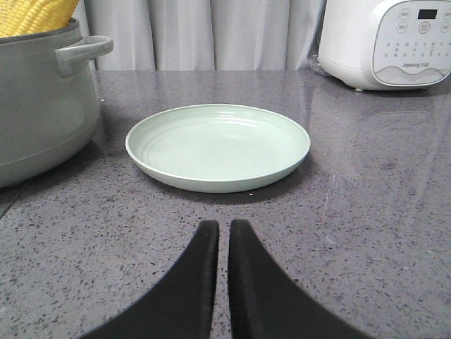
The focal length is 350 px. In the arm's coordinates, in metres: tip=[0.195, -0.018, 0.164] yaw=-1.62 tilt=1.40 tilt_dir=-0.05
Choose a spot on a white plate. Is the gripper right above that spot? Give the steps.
White plate: at (213, 148)
Where the gripper would land: (225, 248)
Gap right in the picture ≈ -0.006 m
Gap up in the picture ≈ 0.266 m
Picture right, in the arm's axes = (cos(yaw), sin(yaw)) = (cos(-1.62), sin(-1.62)) = (-0.049, -0.999)
Picture up, in the arm's axes = (-sin(yaw), cos(yaw)) = (0.999, -0.049)
Move = gap right × picture right + gap up × picture up = -0.006 × (-0.049, -0.999) + 0.266 × (0.999, -0.049) = (0.266, -0.007) m
Target = tip + move = (0.195, -0.018) + (0.266, -0.007) = (0.461, -0.025) m
Distance to move = √(0.266² + (-0.007)²) = 0.266 m
Lined up (within 0.02 m)? 0.266 ≥ 0.02, so no
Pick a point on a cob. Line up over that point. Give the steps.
Cob: at (29, 17)
Where the gripper would land: (225, 248)
Gap right in the picture ≈ -0.182 m
Gap up in the picture ≈ 0.268 m
Picture right, in the arm's axes = (cos(yaw), sin(yaw)) = (cos(-1.62), sin(-1.62)) = (-0.049, -0.999)
Picture up, in the arm's axes = (-sin(yaw), cos(yaw)) = (0.999, -0.049)
Move = gap right × picture right + gap up × picture up = -0.182 × (-0.049, -0.999) + 0.268 × (0.999, -0.049) = (0.277, 0.169) m
Target = tip + move = (0.195, -0.018) + (0.277, 0.169) = (0.472, 0.151) m
Distance to move = √(0.277² + 0.169²) = 0.324 m
Lined up to begin with (within 0.02 m)? 0.324 ≥ 0.02, so no
